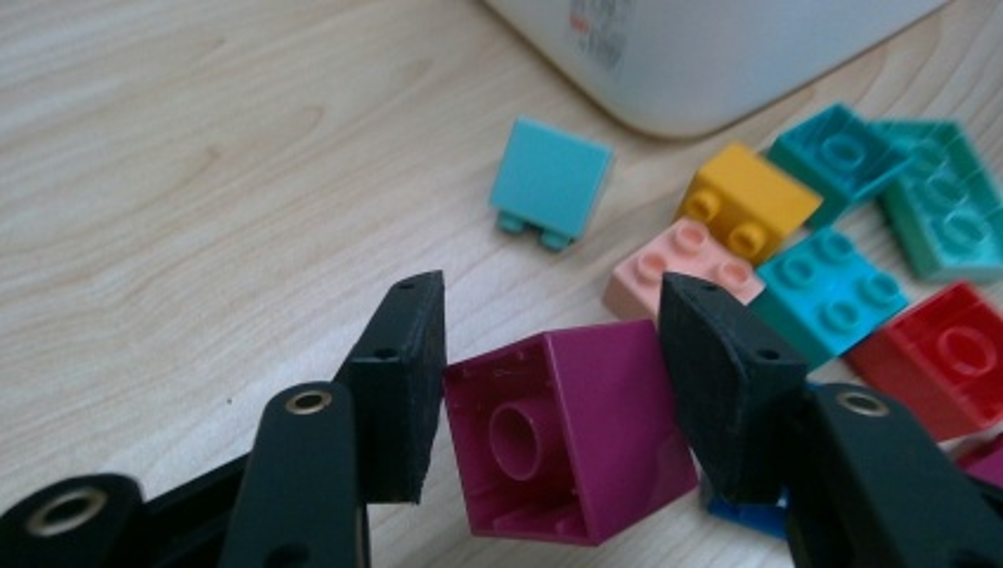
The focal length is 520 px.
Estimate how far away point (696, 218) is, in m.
0.156
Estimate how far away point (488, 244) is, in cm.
17.4
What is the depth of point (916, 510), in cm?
5.0
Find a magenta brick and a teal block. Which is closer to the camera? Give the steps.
Magenta brick: at (554, 439), depth ≈ 8.1 cm
Teal block: at (554, 164), depth ≈ 15.8 cm
Depths: 8.1 < 15.8
Closer to the camera: magenta brick
